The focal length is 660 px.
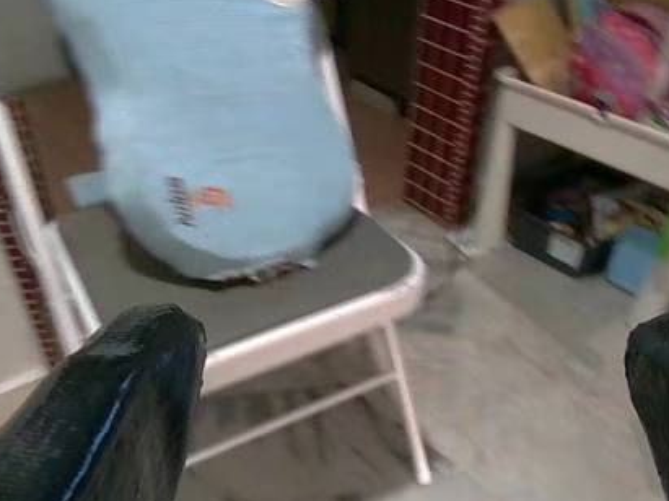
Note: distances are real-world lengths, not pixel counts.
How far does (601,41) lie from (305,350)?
0.890 m

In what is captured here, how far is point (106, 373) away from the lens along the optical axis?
0.072 meters

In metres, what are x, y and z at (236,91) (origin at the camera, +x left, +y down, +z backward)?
(0.111, -0.180, -0.771)

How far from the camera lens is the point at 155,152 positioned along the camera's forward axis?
719 millimetres

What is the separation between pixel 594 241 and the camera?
4.543ft

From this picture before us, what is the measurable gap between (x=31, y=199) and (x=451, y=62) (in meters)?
0.940

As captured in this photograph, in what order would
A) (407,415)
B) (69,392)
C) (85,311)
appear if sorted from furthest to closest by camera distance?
(407,415), (85,311), (69,392)

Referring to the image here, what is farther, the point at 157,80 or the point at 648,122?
the point at 648,122

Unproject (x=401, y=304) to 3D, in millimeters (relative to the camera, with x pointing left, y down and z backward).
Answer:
(-79, 66, -775)

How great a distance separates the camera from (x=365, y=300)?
29.47 inches

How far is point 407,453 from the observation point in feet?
3.416

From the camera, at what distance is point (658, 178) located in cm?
116.7

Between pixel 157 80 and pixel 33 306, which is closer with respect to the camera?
pixel 157 80

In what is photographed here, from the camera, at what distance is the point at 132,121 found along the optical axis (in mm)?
719

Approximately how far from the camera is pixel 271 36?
801 millimetres

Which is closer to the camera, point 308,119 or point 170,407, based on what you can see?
point 170,407

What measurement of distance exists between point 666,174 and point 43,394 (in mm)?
1263

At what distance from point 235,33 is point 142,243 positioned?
0.263 meters

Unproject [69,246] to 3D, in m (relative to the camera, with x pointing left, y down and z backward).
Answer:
(0.328, -0.004, -0.829)

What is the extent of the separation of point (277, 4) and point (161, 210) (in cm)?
29.4

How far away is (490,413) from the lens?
1113mm

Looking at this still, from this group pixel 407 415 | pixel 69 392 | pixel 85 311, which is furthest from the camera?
pixel 407 415

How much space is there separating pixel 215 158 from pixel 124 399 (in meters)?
0.693
